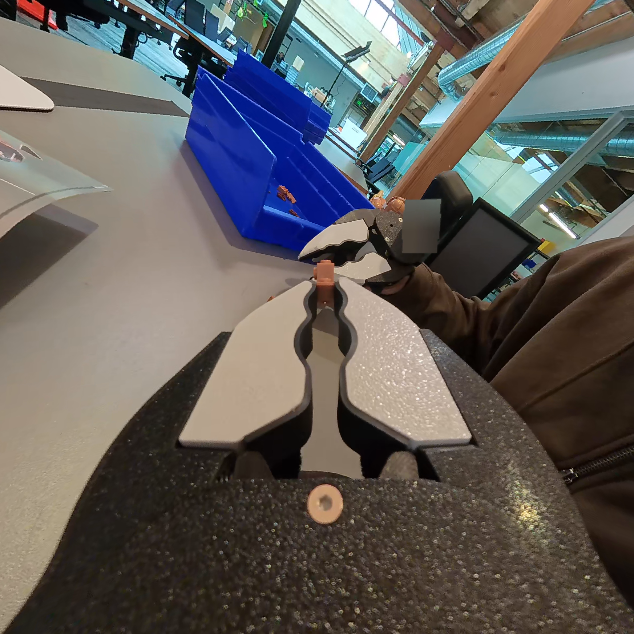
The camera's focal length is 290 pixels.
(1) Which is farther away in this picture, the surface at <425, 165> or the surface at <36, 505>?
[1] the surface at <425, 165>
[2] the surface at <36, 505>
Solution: 1
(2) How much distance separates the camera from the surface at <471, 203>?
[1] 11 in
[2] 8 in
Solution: 1
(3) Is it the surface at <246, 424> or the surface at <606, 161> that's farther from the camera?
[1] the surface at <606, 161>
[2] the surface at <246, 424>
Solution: 1
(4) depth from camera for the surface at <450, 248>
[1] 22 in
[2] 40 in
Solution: 2
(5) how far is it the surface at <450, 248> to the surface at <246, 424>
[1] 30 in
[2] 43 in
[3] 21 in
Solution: 2
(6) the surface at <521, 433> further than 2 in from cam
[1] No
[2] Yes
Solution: 2
